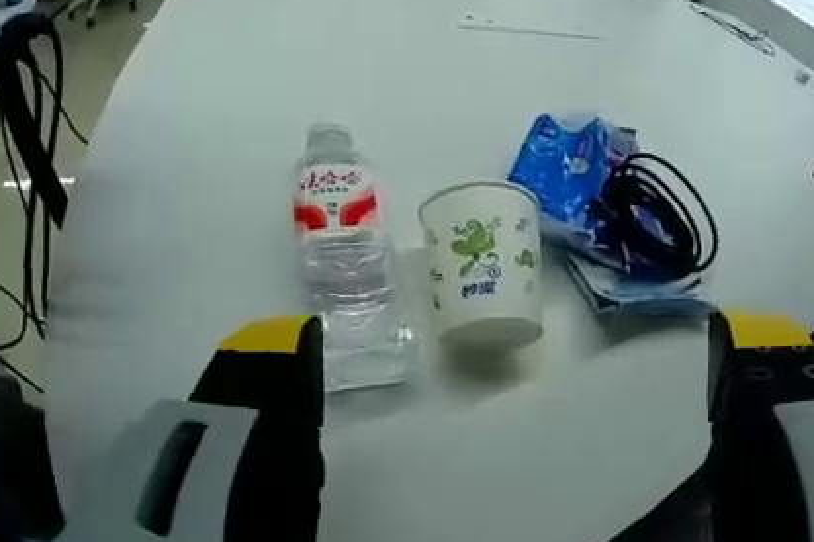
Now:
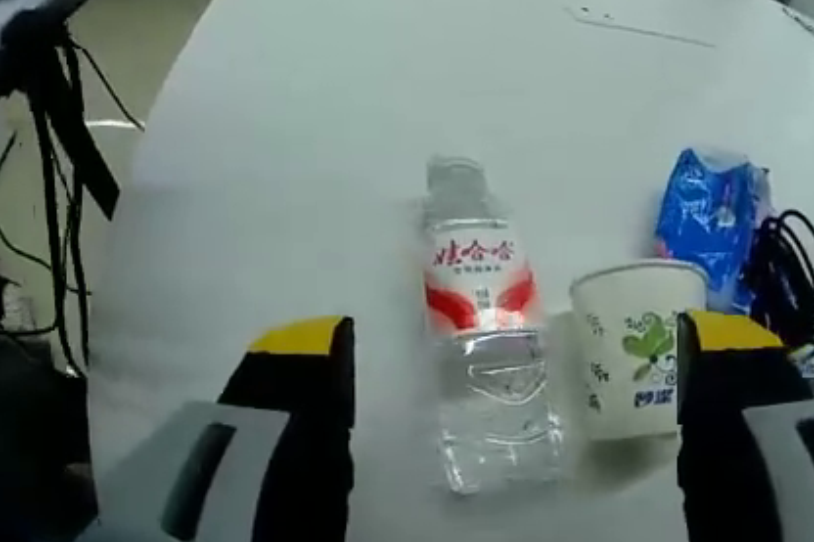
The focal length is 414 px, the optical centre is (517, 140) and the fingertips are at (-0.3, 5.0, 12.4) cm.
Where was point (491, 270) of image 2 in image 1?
[340, 190]
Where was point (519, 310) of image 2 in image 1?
[361, 219]
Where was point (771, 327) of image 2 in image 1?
[630, 254]
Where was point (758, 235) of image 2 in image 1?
[611, 178]
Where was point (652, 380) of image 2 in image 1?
[476, 274]
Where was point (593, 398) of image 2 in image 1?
[435, 299]
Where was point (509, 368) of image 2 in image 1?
[352, 265]
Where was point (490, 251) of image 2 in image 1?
[340, 178]
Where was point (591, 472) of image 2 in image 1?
[450, 378]
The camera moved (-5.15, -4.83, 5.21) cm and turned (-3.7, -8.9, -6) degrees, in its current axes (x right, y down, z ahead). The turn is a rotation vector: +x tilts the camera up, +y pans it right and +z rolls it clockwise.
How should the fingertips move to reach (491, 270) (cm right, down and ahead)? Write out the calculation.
Same point in image 1: (340, 190)
Lens distortion: small
Without the rotation = (340, 190) rotated by (3.7, 8.9, 6) degrees = (410, 147)
Parallax in y = 147 - 270 = -123 px
Pixels from centre = 147 - 140 = 7 px
Depth = (focal length * move down - pixels from centre * move ahead) / parallax = (414 * (-4.83) - 7 * 5.21) / (-123) = (-1999.62 - 36.47) / (-123) = -2036.09 / (-123) = 16.6 cm
Right of the camera ≈ -1.1 cm
Down from the camera ≈ 5.4 cm
Offset = (right, down, depth) - fingertips = (-1.1, 5.4, 16.6) - (-0.3, 5.0, 12.4) = (-0.8, 0.4, 4.2) cm
Would the fingertips close on that exact spot? no
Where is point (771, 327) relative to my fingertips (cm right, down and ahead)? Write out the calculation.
Same point in image 1: (630, 254)
Lens distortion: too large to triangulate
Depth ≈ 20.7 cm
Right of the camera ≈ 16.2 cm
Down from the camera ≈ 11.9 cm
Offset = (right, down, depth) - fingertips = (16.2, 11.9, 20.7) - (-0.3, 5.0, 12.4) = (16.5, 6.9, 8.3) cm
Would the fingertips close on that exact spot? no
